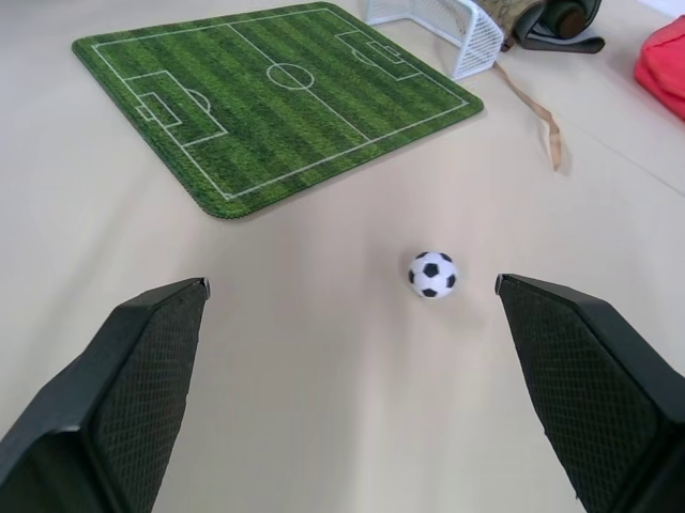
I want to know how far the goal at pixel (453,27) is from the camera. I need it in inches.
Roughly 14.5 inches.
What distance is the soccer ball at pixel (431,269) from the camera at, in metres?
Looks like 0.185 metres.
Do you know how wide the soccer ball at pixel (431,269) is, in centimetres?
Somewhere near 2.1 centimetres.
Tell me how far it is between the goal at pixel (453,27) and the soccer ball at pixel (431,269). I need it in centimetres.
Roughly 28.5 centimetres.
